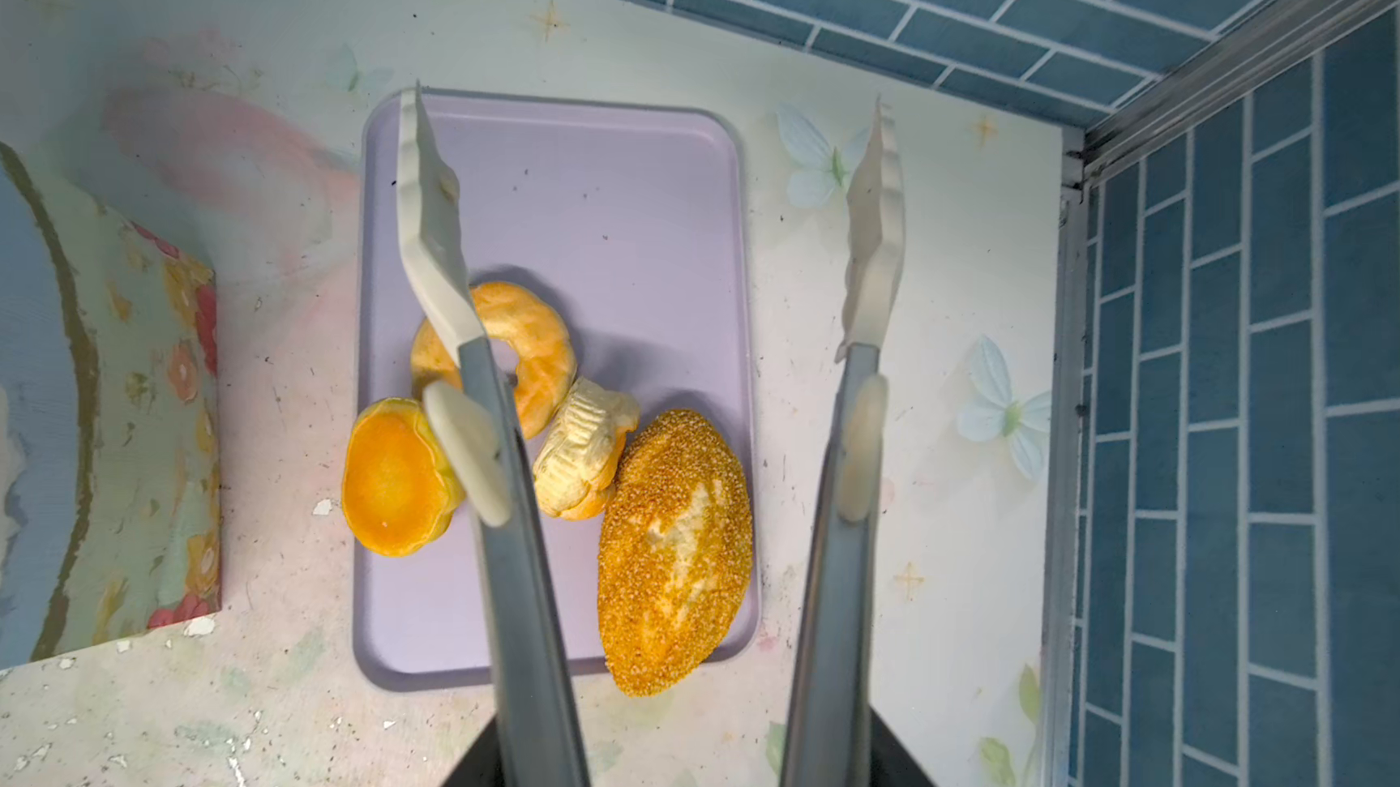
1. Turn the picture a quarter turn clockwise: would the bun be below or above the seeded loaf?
above
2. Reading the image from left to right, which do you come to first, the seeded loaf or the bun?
the bun
